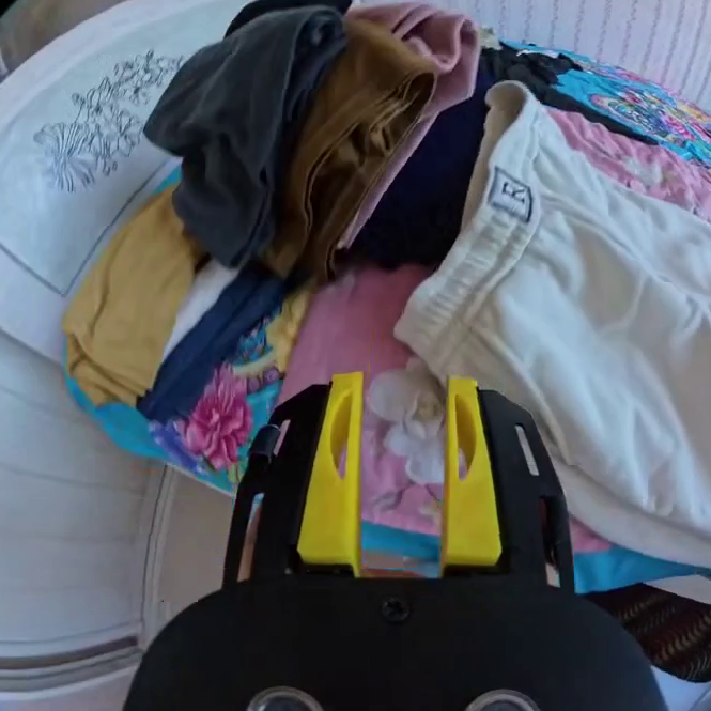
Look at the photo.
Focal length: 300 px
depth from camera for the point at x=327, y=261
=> It's 0.309 m away.
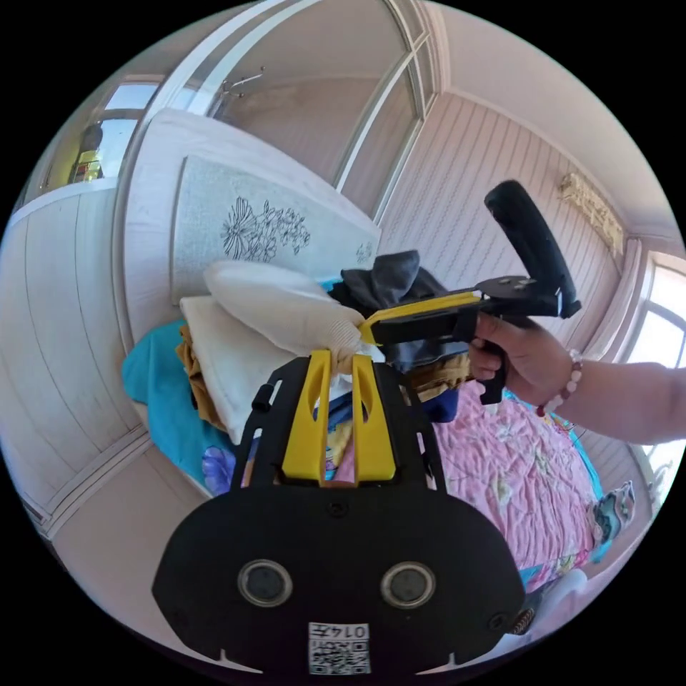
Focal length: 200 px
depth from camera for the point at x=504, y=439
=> It's 0.605 m away.
